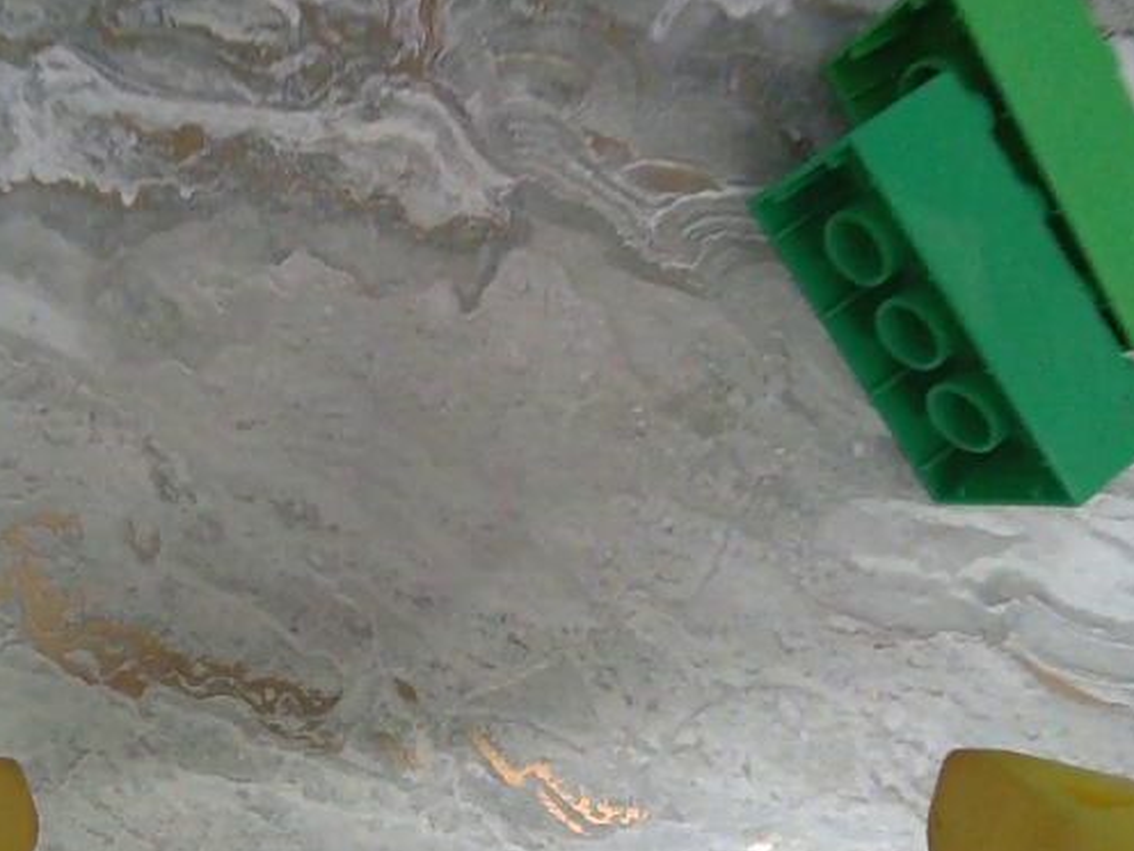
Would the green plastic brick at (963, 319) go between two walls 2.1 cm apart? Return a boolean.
False
